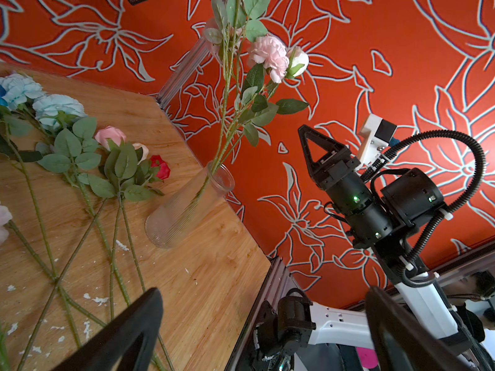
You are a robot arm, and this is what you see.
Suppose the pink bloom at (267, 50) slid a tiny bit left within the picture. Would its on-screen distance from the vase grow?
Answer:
no
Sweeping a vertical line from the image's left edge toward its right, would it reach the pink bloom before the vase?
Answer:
no
